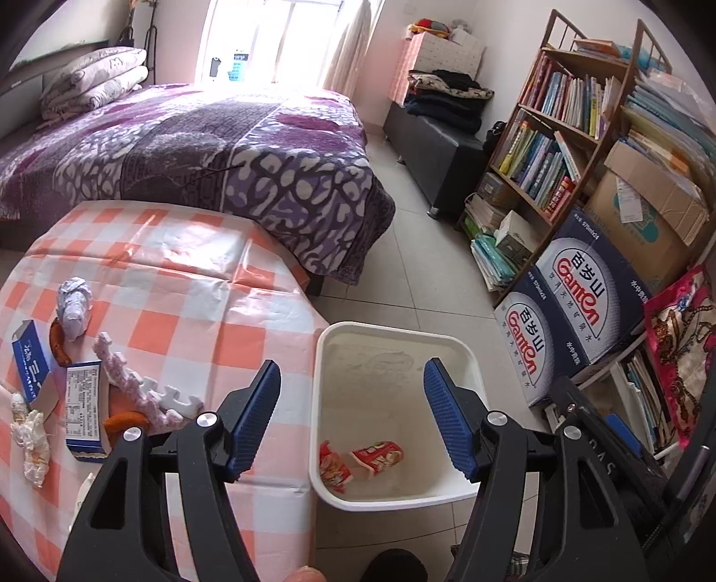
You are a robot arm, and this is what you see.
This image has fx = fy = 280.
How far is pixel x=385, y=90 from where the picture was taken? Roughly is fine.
185 centimeters

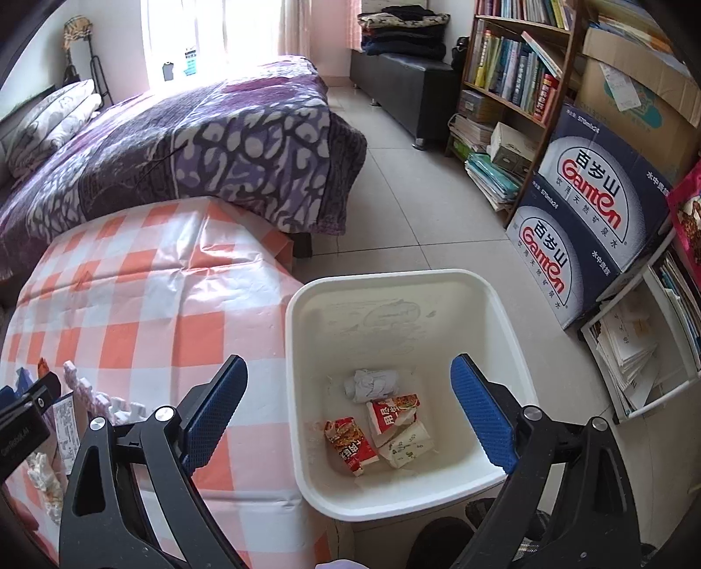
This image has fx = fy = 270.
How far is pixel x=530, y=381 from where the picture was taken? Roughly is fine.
21 centimeters

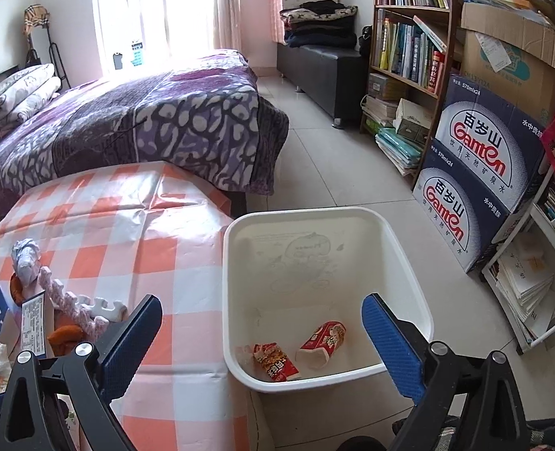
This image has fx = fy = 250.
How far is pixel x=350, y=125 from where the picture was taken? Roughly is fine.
119 centimeters

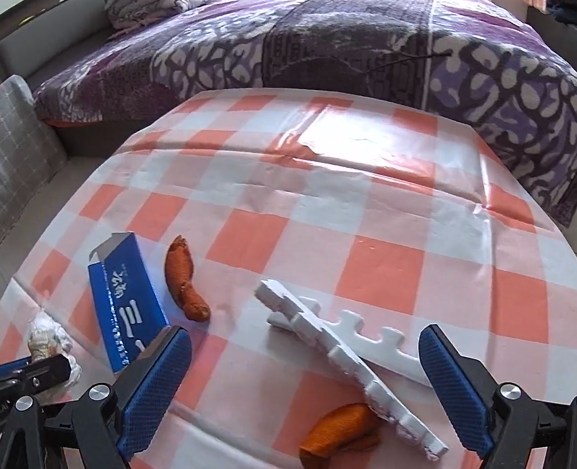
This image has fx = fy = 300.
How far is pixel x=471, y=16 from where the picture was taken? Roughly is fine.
41 centimeters

